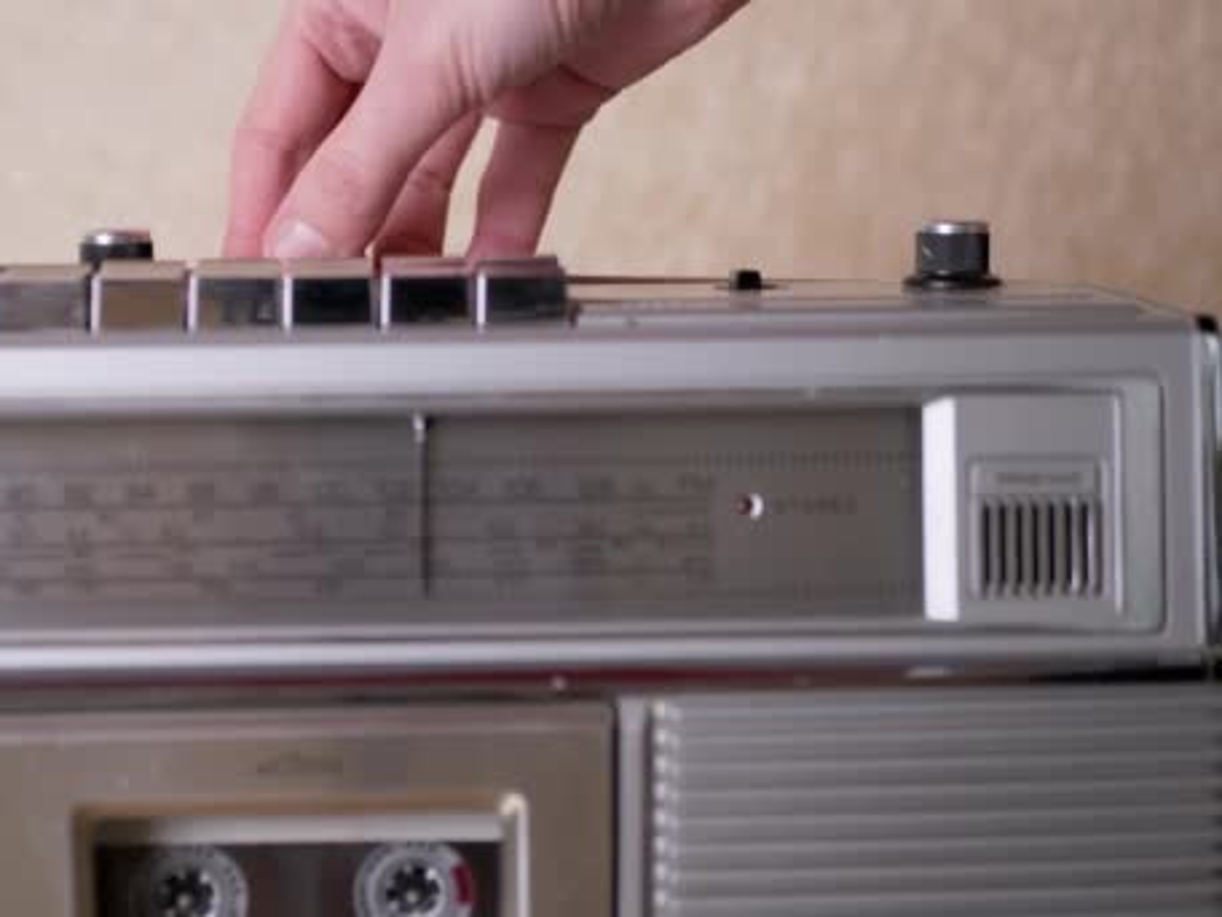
- the vertical slot vent at (1041,548) range from camera: 26 inches
- estimated 3D distance, the spot at pixel (478,25) to the vertical slot vent at (1041,548): 6 inches
- the spot at pixel (639,612) to the row of push buttons at (280,296) straight line: 4 inches
